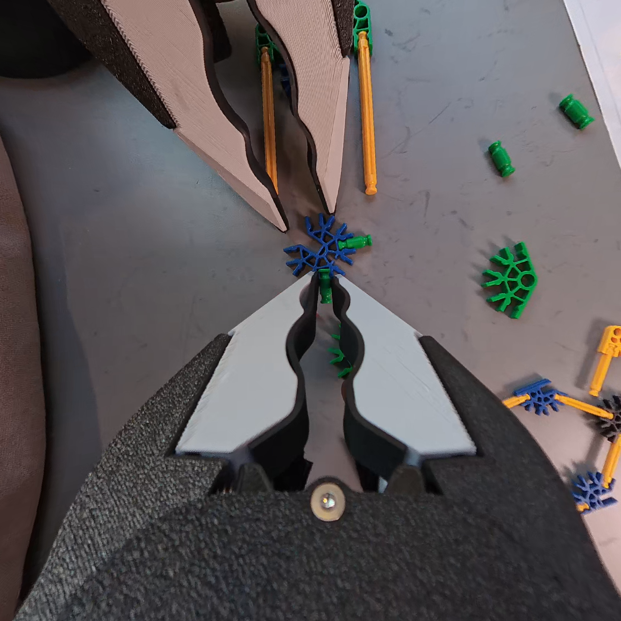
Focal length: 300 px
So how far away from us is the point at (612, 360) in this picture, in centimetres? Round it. 14
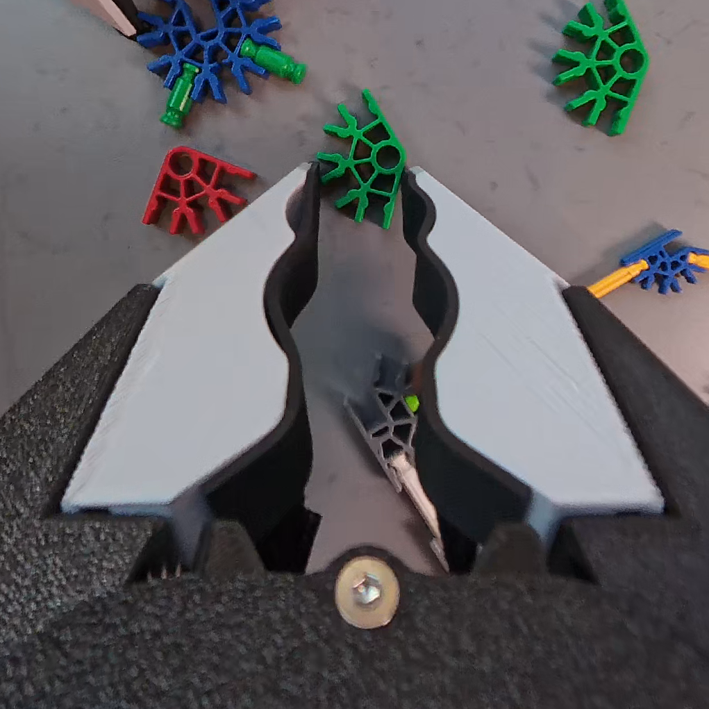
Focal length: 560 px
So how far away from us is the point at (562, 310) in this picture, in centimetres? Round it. 9
